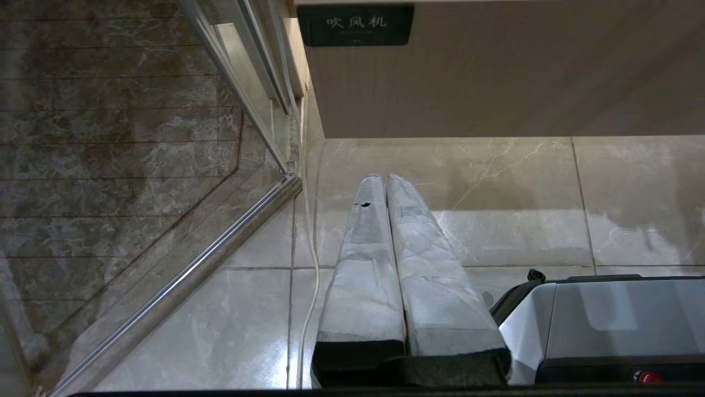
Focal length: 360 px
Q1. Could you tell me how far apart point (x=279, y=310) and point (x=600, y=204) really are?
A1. 66.1 cm.

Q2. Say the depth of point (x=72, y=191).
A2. 69.3 cm.

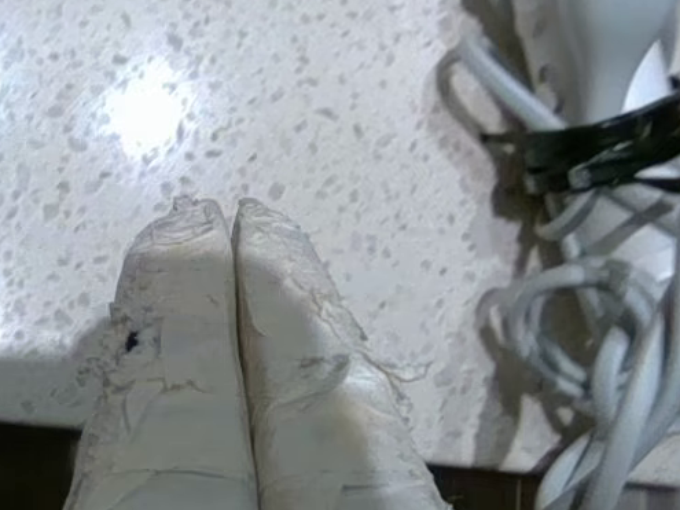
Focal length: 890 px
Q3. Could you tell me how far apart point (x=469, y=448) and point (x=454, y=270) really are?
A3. 5.3 cm.

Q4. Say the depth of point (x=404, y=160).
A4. 28.2 cm.

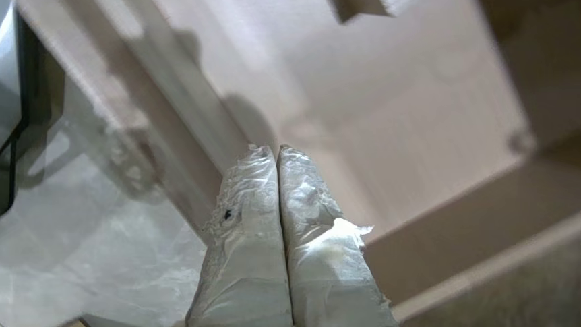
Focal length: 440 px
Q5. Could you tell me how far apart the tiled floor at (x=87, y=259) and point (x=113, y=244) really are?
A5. 6.3 cm.

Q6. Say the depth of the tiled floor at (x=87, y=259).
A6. 78.5 cm.

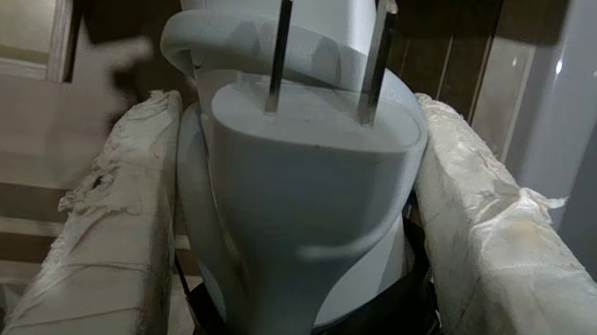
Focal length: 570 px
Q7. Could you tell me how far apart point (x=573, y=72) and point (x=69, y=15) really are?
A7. 51.0 cm.

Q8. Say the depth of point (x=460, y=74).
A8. 56.4 cm.

